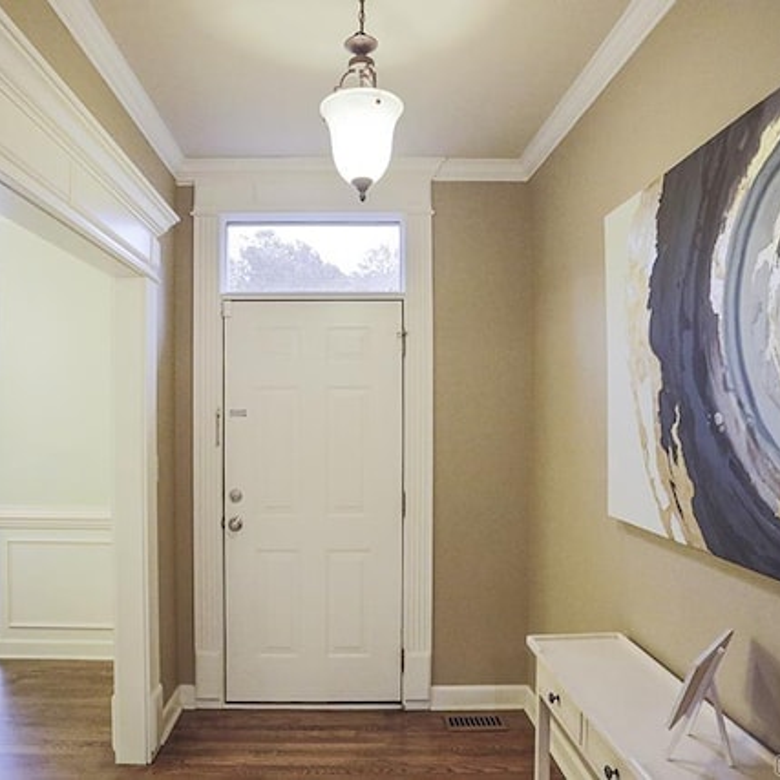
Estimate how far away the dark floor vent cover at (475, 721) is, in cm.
301.2
